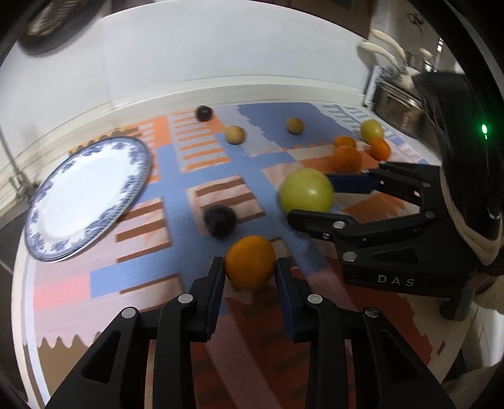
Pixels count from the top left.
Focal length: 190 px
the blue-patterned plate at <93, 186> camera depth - 7.1 in.
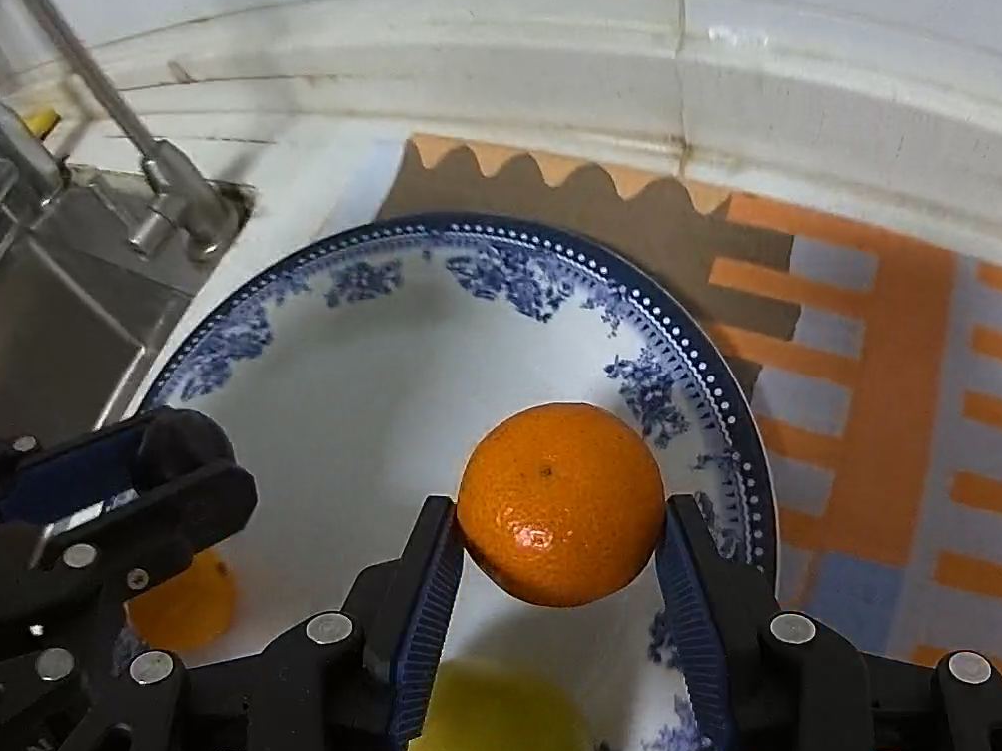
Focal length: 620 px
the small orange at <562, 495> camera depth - 4.1 in.
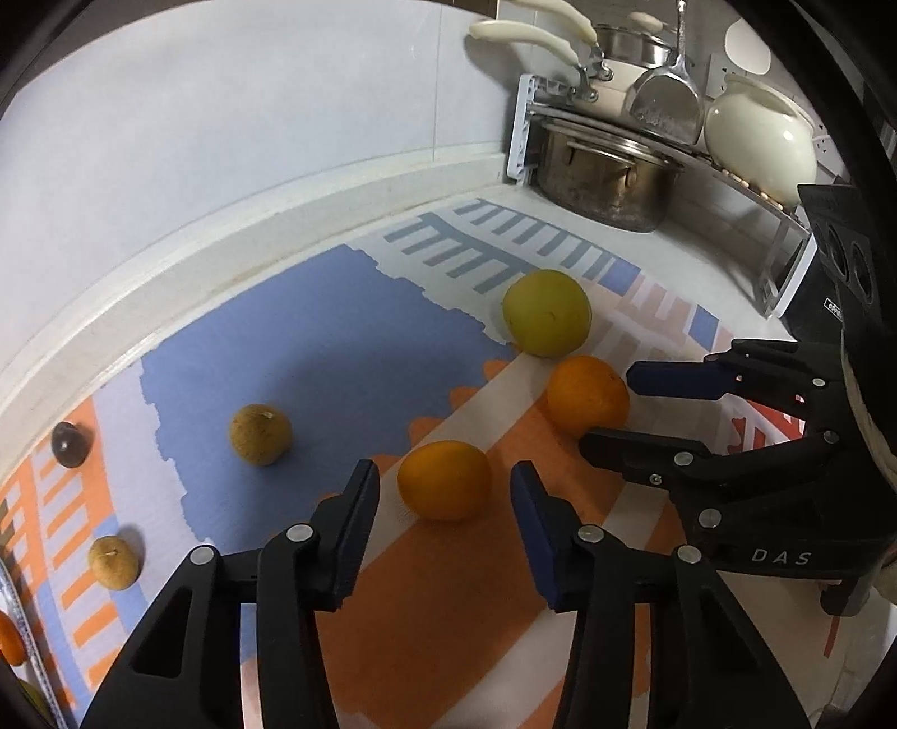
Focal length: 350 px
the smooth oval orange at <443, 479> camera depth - 4.5 in.
